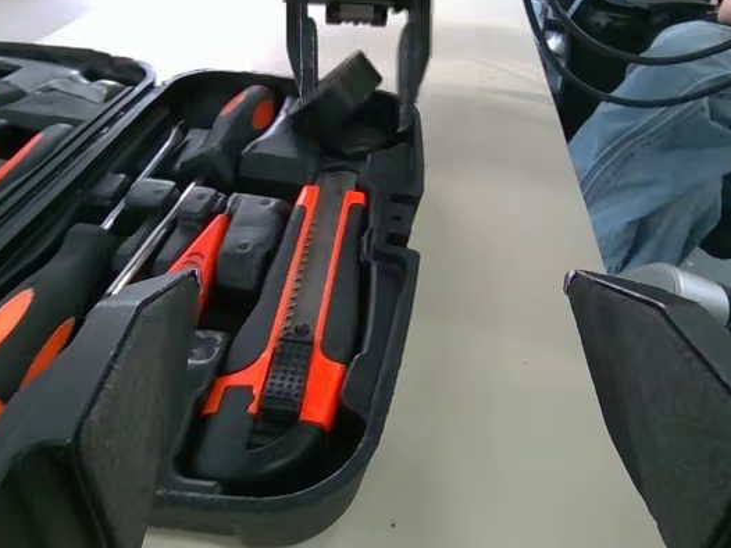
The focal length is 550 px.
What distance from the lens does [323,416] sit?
0.152 metres

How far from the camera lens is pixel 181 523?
13.8 centimetres

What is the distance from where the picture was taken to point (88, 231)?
19.8cm

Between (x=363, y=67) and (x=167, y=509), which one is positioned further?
(x=363, y=67)

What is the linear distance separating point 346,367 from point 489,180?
167 millimetres

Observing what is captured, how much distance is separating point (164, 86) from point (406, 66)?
12.8cm

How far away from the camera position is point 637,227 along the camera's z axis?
0.888 meters

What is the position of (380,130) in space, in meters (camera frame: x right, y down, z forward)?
(0.007, -0.073, 0.279)

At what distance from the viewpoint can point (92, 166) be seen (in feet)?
0.739

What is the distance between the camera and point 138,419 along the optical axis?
0.237 feet

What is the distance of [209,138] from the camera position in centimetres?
25.5

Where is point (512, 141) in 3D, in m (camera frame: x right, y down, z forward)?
(0.088, -0.080, 0.333)

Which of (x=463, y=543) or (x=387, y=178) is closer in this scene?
(x=463, y=543)

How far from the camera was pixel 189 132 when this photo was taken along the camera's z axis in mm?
279

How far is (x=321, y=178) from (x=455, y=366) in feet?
0.344

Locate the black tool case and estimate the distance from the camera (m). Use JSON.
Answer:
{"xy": [363, 341], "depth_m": 0.174}

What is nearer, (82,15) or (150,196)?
(150,196)

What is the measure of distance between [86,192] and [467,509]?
18.6 centimetres
